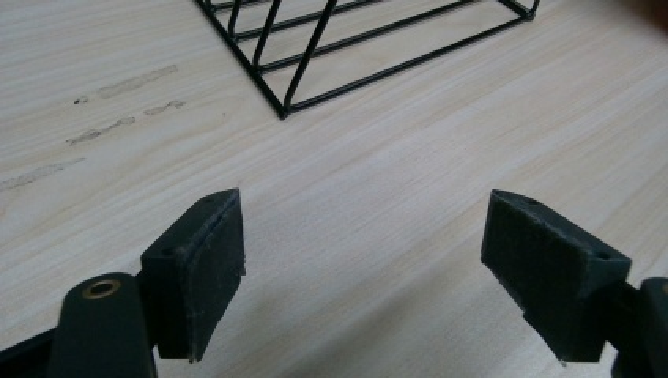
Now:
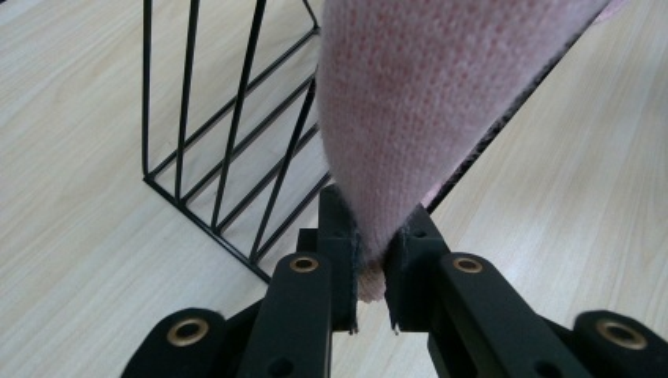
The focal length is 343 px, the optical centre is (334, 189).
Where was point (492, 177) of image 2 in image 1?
[545, 61]
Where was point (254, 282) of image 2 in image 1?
[226, 59]
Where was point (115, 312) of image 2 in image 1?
[78, 40]
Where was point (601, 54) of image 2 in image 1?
out of view
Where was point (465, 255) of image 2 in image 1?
on the gripper
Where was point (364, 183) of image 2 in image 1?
out of view
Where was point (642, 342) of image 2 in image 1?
on the gripper
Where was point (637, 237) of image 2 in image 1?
out of view
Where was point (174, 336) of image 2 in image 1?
on the gripper
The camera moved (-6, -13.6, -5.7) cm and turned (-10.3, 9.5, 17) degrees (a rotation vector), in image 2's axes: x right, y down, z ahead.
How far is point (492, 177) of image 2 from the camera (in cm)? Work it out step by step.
Match in image 1: (545, 61)
Lens distortion: small
Without the rotation = (545, 61) rotated by (10.3, -9.5, -17) degrees = (435, -52)
Disparity in y = -52 - 177 = -229 px
Pixels from centre = -52 - 189 = -241 px
Depth = (focal length * move down - pixels from centre * move ahead) / disparity = (343 * (-13.6) - (-241) * (-5.7)) / (-229) = (-4664.8 - 1373.7) / (-229) = -6038.5 / (-229) = 26.4 cm
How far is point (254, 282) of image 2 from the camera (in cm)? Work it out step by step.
Match in image 1: (226, 59)
Lens distortion: small
Without the rotation = (226, 59) rotated by (10.3, -9.5, -17) degrees = (97, 23)
Disparity in y = 23 - 282 = -259 px
Pixels from centre = 23 - 189 = -166 px
Depth = (focal length * move down - pixels from centre * move ahead) / disparity = (343 * (-13.6) - (-166) * (-5.7)) / (-259) = (-4664.8 - 946.2) / (-259) = -5611 / (-259) = 21.7 cm
